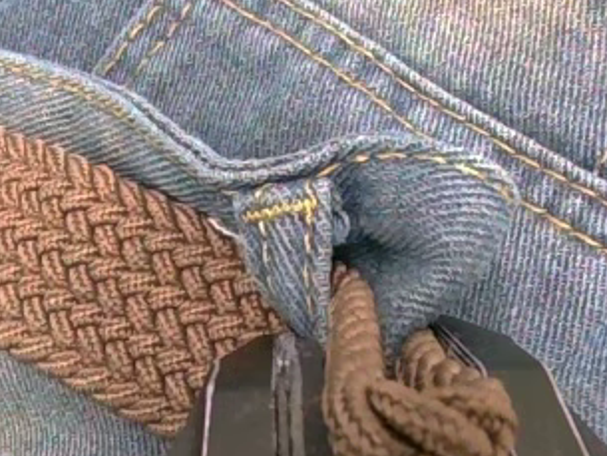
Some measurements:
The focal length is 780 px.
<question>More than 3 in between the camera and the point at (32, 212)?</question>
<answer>Yep.</answer>
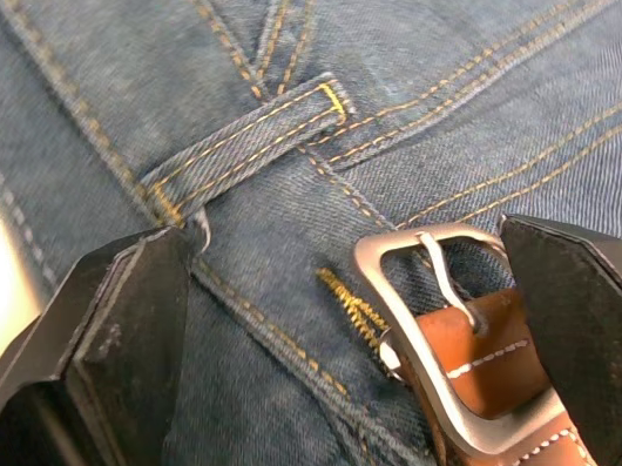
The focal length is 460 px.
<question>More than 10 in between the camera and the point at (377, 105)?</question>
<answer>Nope.</answer>
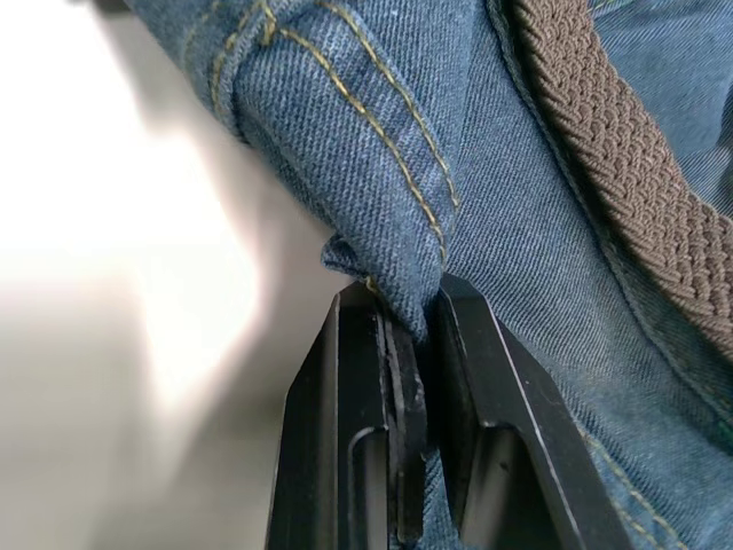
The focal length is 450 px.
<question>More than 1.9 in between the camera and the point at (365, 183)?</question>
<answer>Yep.</answer>
